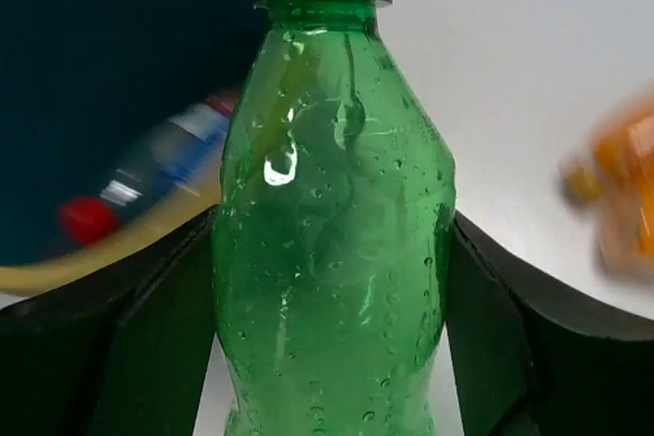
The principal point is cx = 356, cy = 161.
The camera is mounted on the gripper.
I'm trying to figure out where the green bottle is compared to the tips of the gripper fingers. Can you give me x, y, z in mm? The axes follow the camera: x right, y up, z backward. -> 2, 6, 47
